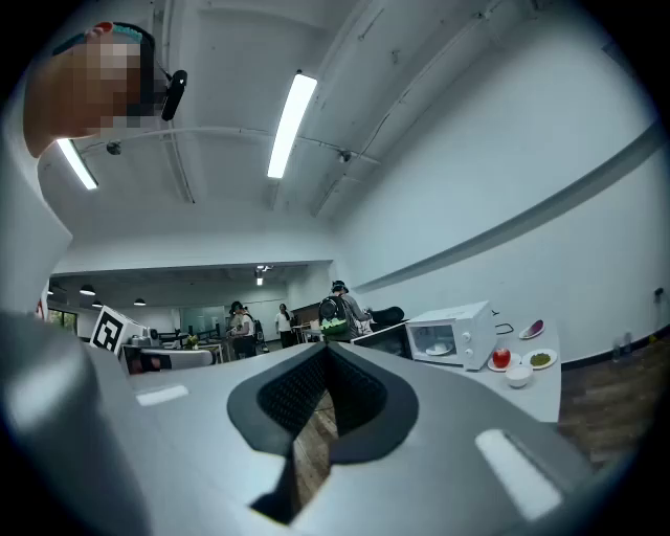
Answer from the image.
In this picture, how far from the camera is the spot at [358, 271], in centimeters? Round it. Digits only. 282
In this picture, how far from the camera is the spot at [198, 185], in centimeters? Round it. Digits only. 200
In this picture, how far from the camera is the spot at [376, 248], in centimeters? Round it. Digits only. 239
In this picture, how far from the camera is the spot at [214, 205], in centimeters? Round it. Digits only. 239
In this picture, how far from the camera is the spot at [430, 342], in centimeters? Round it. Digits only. 88
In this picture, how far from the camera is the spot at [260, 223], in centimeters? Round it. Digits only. 272
